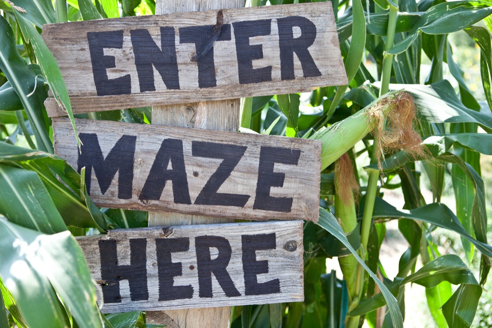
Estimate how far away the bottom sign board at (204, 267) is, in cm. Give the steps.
Endpoints: (90, 273), (303, 260)
Real size ≈ 34.4 cm
Apparent size = √((303 − 90)² + (273 − 260)²) = 213 px
Focal length ≈ 390 px
Distance = focal length × real size / apparent size = 390 × 34.4 / 213 = 63.0 cm
